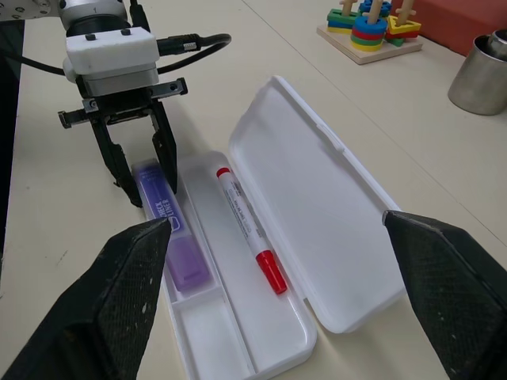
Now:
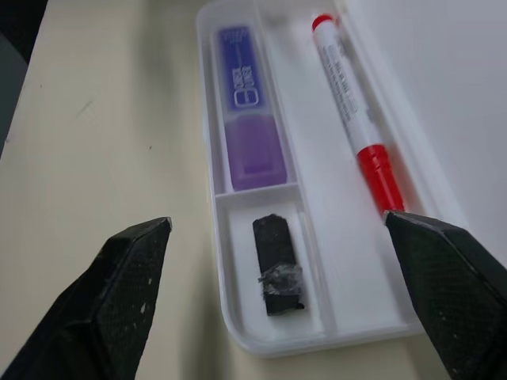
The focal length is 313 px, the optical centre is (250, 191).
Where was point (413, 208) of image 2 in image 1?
[290, 287]
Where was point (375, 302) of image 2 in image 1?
[279, 349]
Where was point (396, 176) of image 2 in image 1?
[279, 268]
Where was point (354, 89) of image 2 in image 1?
[247, 217]
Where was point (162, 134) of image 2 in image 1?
hidden
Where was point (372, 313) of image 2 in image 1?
[278, 356]
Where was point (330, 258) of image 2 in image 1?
[249, 328]
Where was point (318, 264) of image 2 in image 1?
[243, 333]
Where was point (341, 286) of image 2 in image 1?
[258, 344]
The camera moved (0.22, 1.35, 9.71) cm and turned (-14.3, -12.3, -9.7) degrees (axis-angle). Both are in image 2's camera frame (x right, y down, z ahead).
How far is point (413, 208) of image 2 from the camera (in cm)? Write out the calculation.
Match in image 1: (290, 287)
Lens distortion: small
Without the rotation = (290, 287) rotated by (14.3, 12.3, 9.7) degrees = (347, 220)
Disparity in x = 347 - 413 = -66 px
Pixels from centre = 347 - 250 = 97 px
Depth = (focal length × move right - pixels from centre × move ahead) / disparity = (313 × 0.22 - 97 × 9.71) / (-66) = (68.86 - 941.87) / (-66) = -873.01 / (-66) = 13.2 cm
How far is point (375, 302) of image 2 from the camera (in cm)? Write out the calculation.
Match in image 1: (279, 349)
Lens distortion: small
Without the rotation = (279, 349) rotated by (14.3, 12.3, 9.7) degrees = (324, 272)
Disparity in x = 324 - 375 = -51 px
Pixels from centre = 324 - 250 = 74 px
Depth = (focal length × move right - pixels from centre × move ahead) / disparity = (313 × 0.22 - 74 × 9.71) / (-51) = (68.86 - 718.54) / (-51) = -649.68 / (-51) = 12.7 cm
